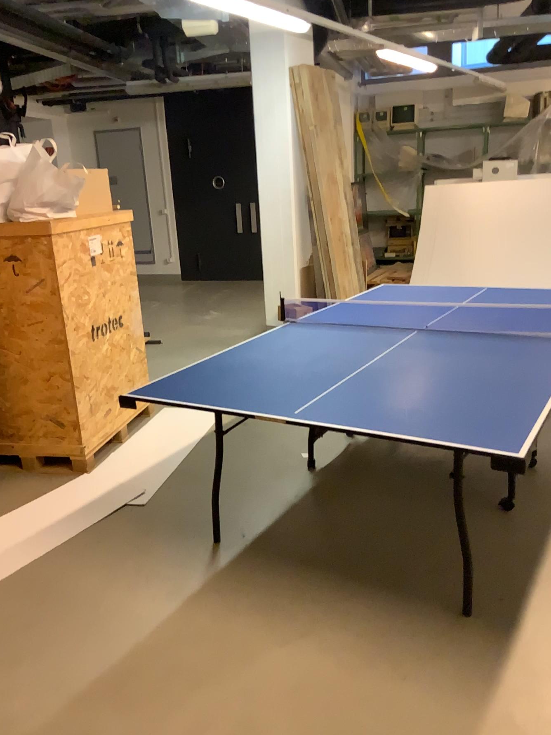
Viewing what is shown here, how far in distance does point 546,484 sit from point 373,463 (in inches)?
34.9

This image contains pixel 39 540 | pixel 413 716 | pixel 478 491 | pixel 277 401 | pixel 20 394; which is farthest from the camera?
pixel 20 394

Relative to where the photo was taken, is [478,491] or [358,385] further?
[478,491]

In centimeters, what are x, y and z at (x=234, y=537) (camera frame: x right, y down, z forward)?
(-18, 76, 292)

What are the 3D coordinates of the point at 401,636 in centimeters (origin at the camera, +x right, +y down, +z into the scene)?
(43, 92, 224)

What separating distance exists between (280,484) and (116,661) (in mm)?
1403

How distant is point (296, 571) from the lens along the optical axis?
264 cm

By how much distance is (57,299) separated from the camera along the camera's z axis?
3396mm

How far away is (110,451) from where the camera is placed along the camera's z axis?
402 centimetres

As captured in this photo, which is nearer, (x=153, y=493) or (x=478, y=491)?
(x=478, y=491)

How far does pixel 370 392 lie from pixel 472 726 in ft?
3.59

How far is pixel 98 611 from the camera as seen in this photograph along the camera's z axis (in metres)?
2.46

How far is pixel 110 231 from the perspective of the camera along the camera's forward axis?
12.7ft

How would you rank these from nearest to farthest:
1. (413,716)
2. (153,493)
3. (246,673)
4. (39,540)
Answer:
(413,716) → (246,673) → (39,540) → (153,493)

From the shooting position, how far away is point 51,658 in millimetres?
2228

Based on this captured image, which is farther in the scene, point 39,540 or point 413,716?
point 39,540

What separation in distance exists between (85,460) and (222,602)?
5.22 ft

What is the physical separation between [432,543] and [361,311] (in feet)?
4.52

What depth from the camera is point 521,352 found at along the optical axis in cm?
277

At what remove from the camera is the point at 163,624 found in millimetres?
2369

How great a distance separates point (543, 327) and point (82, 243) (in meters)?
2.43

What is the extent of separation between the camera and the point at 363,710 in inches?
76.4

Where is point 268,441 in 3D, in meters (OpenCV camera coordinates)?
(-0.04, 0.45, 3.98)
